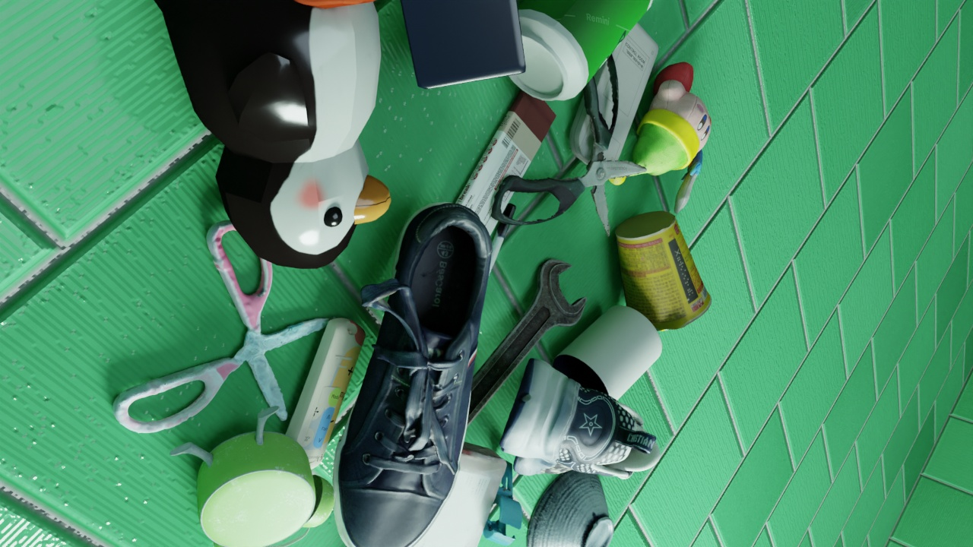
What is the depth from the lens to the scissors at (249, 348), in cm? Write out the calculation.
Edge pixels: (231, 223), (119, 424)
Real size across the view ≈ 16.4 cm
Size in pixels = √((231 − 119)² + (424 − 223)²) = 230 px
Focal length ≈ 700 px
Depth = focal length × real size ÷ size in pixels = 700 × 16.4 ÷ 230 = 49.9 cm
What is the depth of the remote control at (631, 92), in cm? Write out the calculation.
Edge pixels: (639, 25), (586, 164)
Real size across the view ≈ 15.3 cm
Size in pixels = √((639 − 586)² + (164 − 25)²) = 149 px
Depth = focal length × real size ÷ size in pixels = 700 × 15.3 ÷ 149 = 71.9 cm
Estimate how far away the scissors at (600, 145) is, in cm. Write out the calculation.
Edge pixels: (618, 71), (491, 216)
Real size across the view ≈ 18.5 cm
Size in pixels = √((618 − 491)² + (216 − 71)²) = 193 px
Depth = focal length × real size ÷ size in pixels = 700 × 18.5 ÷ 193 = 67.1 cm
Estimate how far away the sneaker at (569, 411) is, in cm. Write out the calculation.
Edge pixels: (500, 446), (658, 446)
Real size across the view ≈ 15.4 cm
Size in pixels = 658 − 500 = 158 px
Depth = focal length × real size ÷ size in pixels = 700 × 15.4 ÷ 158 = 68.2 cm
